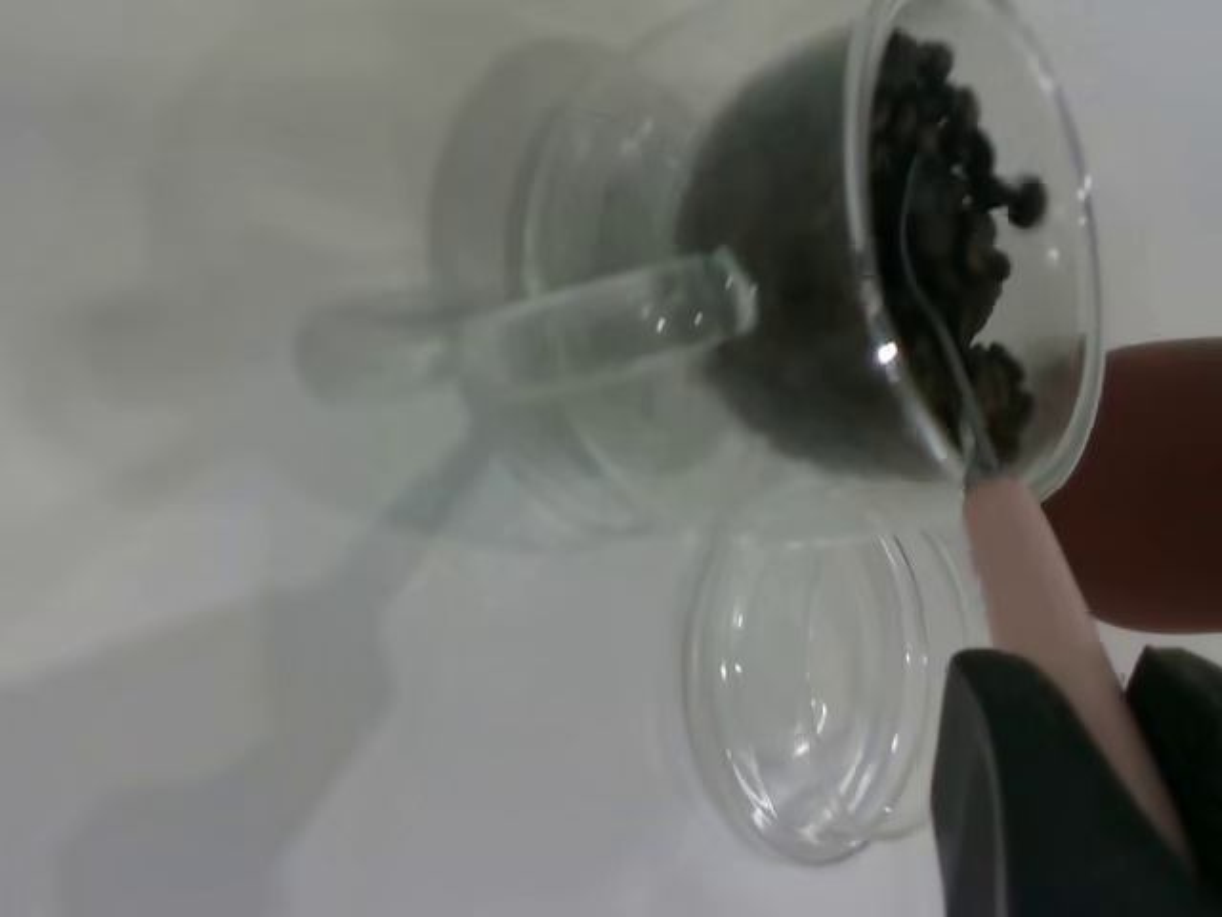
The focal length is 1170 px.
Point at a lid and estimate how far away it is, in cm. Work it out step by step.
Location: (821, 644)
Edge pixels: (783, 856), (852, 541)
Span in pixels = sqrt((852 - 783)**2 + (856 - 541)**2) = 322 px
Physical span ~ 7.7 cm
Depth = focal length * physical span / span in pixels = 1170 * 7.7 / 322 = 28.0 cm
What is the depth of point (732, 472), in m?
0.255
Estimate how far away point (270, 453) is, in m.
0.182
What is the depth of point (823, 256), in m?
0.160
